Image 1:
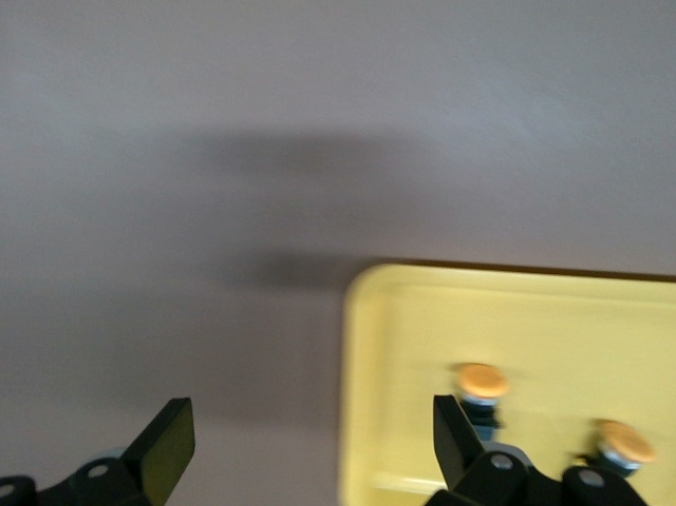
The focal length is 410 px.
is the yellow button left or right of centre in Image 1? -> Right.
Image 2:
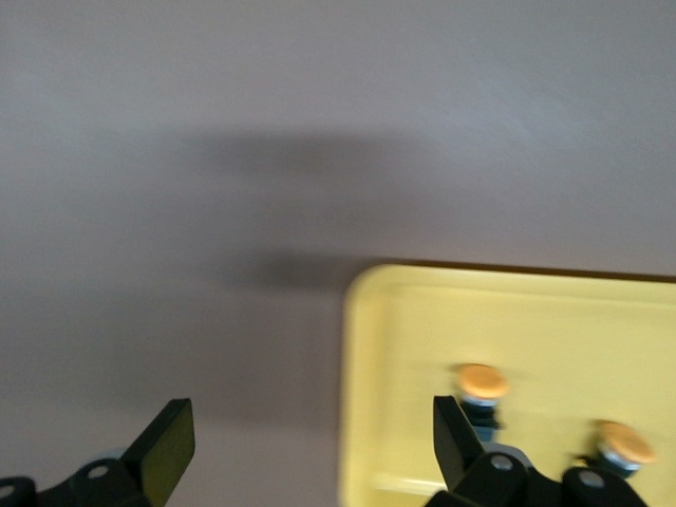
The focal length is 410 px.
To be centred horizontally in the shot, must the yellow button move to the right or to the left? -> Left.
